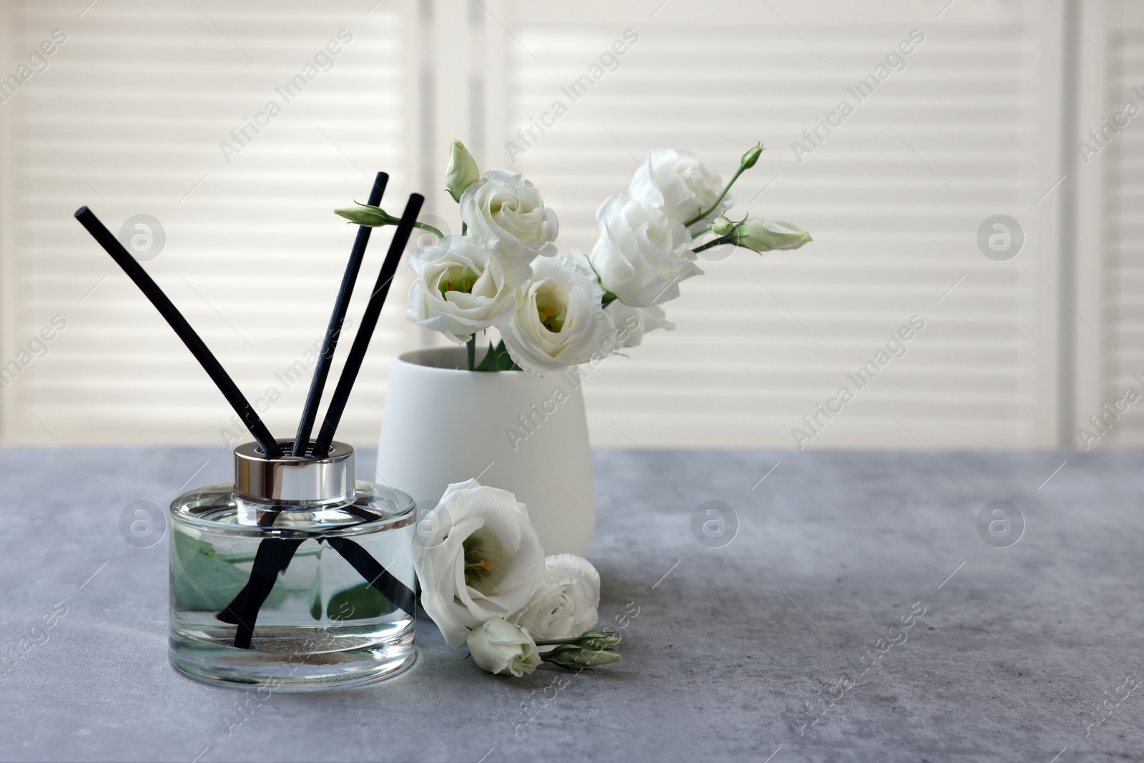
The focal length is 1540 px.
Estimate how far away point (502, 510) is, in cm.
54.8
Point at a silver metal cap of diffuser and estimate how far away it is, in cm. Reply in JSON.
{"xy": [294, 477], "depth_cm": 53.2}
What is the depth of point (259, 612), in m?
0.52
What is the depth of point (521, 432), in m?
0.61
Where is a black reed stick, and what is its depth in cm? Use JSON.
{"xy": [337, 324], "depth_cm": 55.9}
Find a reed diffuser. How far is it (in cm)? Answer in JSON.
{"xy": [291, 525], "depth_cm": 52.5}
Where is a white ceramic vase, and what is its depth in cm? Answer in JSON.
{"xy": [492, 440], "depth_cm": 60.3}
